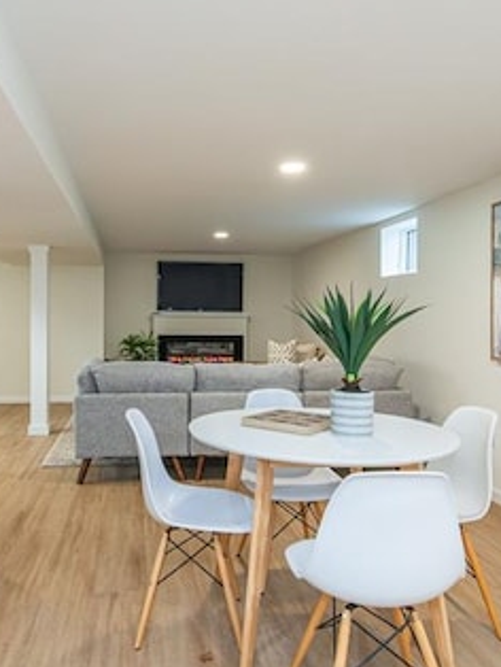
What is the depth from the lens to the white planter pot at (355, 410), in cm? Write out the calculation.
Opposite edges: (353, 389), (352, 437)
Physical size across the view ≈ 18.0 cm
Size in the image = sqrt((353 - 352)^2 + (437 - 389)^2) = 48 px
Focal length ≈ 570 px
Distance from the camera = focal length * physical size / size in the image = 570 * 18.0 / 48 = 213.8 cm
